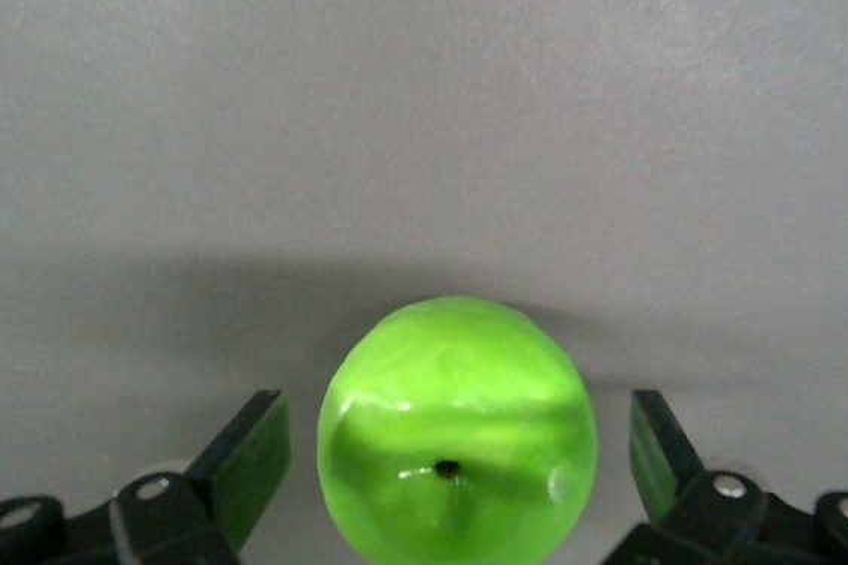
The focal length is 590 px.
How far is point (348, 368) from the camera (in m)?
0.156
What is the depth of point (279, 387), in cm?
21.1
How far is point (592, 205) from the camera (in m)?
0.208
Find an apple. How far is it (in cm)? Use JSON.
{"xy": [457, 430], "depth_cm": 14.3}
